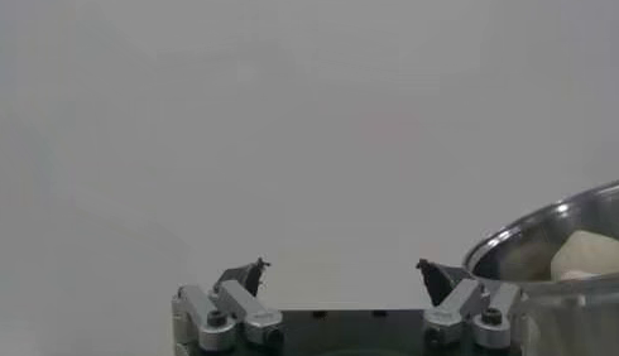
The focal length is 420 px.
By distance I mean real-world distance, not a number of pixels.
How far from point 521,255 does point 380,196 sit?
25.6 cm

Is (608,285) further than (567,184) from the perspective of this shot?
No

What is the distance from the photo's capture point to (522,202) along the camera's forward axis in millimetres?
649

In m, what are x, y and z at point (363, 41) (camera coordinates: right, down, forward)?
(0.085, -0.216, 0.652)

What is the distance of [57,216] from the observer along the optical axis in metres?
0.652

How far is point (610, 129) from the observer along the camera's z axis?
64.9cm

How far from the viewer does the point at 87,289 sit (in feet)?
2.140

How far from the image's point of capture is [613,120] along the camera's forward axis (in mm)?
650

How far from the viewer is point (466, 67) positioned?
0.652 meters

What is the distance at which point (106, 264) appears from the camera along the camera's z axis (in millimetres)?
652

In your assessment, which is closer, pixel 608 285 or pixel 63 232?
pixel 608 285

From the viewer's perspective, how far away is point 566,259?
392mm

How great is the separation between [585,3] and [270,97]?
0.532 metres

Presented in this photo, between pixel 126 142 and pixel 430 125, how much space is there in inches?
18.71

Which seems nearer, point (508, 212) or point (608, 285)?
point (608, 285)

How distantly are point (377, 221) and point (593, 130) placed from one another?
37.8 cm

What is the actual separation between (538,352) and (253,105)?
0.504 meters

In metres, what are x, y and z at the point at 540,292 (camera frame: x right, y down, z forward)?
(0.147, 0.073, 0.260)

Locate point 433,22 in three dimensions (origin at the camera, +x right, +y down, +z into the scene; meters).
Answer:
(0.198, -0.248, 0.652)

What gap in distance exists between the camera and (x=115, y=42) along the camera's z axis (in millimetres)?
649

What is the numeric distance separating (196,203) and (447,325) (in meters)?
0.548
